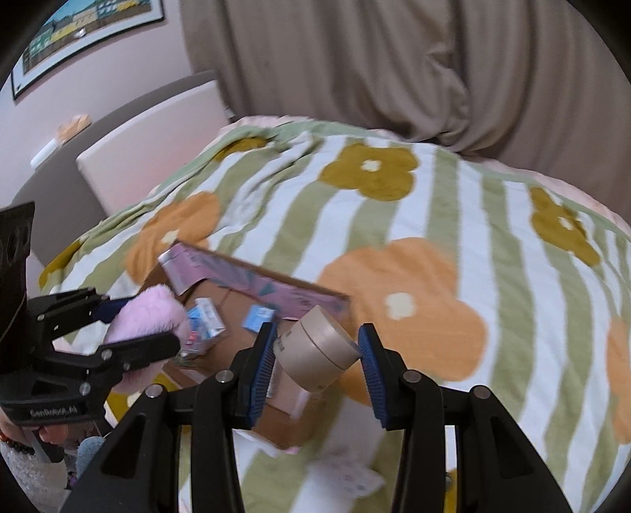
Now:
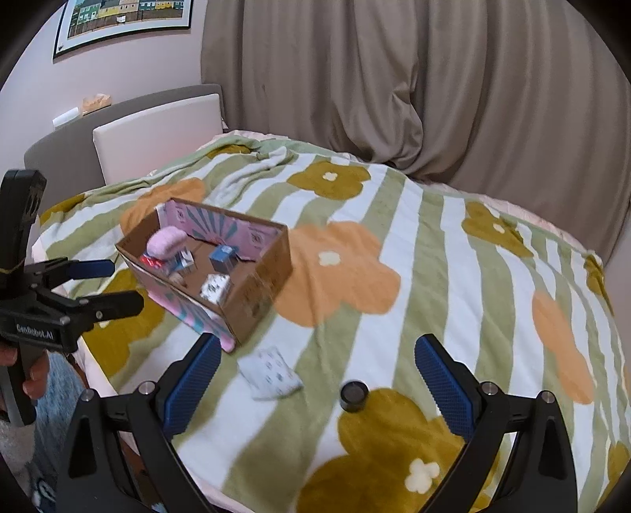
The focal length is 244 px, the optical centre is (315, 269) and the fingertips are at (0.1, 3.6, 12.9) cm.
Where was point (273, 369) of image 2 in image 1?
[353, 481]
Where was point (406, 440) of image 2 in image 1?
out of view
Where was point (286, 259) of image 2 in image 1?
[349, 323]
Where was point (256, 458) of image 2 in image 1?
out of view
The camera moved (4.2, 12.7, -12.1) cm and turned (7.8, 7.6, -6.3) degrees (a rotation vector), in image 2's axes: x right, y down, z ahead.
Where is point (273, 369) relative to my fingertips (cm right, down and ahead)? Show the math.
In image 1: (353, 481)
Lens distortion: too large to triangulate
Estimated depth ~ 27.4 cm
Right of the camera ~ -5.1 cm
Down from the camera ~ 12.0 cm
Offset = (right, down, depth) - fingertips = (-5.1, 12.0, 27.4) - (0.1, 3.6, 12.9) = (-5.2, 8.4, 14.5) cm
Is that point where the fingertips would close? no
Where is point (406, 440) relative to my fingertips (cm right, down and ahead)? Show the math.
In image 1: out of view, so can't triangulate
Estimated depth ~ 21.1 cm
Right of the camera ~ 10.3 cm
Down from the camera ~ 19.3 cm
Offset = (right, down, depth) - fingertips = (10.3, 19.3, 21.1) - (0.1, 3.6, 12.9) = (10.2, 15.7, 8.2) cm
Is that point where the fingertips would close? no
